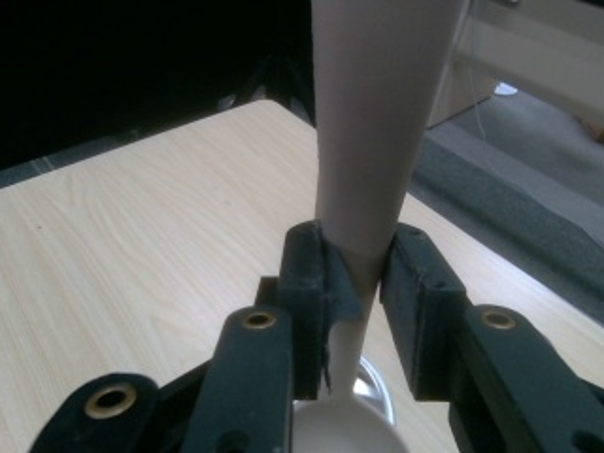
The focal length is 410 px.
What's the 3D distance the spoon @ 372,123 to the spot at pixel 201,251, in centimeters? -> 41.6 cm
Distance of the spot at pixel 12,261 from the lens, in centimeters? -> 43.9 cm
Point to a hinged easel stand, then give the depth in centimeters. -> Hinged easel stand not visible
